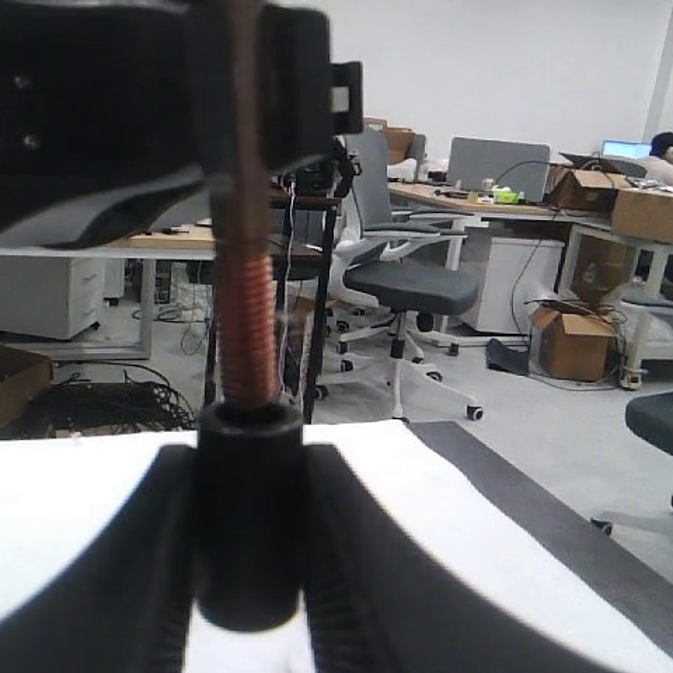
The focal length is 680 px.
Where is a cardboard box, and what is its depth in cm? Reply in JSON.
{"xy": [578, 337], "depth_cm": 309.4}
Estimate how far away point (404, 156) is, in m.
4.619
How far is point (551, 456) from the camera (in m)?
2.380
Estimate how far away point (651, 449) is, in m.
2.522
